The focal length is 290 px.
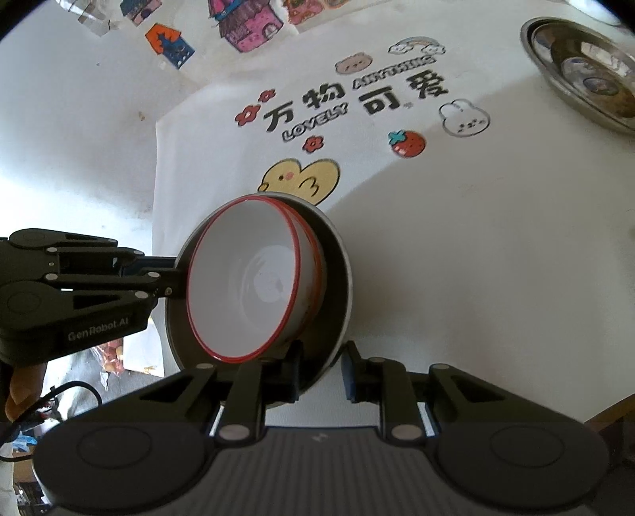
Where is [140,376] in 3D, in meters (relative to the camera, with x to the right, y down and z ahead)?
(-0.813, 0.454, 1.090)

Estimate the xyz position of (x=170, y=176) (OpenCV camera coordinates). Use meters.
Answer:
(-0.186, -0.123, 0.318)

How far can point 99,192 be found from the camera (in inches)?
18.37

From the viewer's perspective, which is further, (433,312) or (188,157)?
(188,157)

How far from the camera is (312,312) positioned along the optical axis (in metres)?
0.13

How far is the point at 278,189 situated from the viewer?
0.24m

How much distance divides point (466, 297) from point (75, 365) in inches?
87.55

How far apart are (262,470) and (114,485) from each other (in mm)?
29

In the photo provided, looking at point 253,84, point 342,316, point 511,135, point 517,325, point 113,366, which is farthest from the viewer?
point 113,366

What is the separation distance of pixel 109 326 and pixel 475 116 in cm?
28.6

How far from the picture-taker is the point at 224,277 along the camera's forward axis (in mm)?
166

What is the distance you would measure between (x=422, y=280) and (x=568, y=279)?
0.10 meters

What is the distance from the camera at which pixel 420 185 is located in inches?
7.77

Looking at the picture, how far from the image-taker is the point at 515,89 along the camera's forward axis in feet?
0.59

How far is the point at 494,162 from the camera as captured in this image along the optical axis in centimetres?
17.8

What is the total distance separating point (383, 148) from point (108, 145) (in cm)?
46.9

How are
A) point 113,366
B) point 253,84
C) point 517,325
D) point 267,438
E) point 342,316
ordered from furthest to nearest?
point 113,366
point 253,84
point 517,325
point 342,316
point 267,438

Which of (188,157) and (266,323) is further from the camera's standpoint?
(188,157)

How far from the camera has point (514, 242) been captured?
0.16 metres

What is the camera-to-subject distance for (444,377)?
3.15 inches

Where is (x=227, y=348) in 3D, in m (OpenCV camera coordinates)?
(-0.048, 0.037, 0.142)

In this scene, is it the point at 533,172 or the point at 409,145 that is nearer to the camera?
the point at 533,172

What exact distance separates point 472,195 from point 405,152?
6.3 centimetres
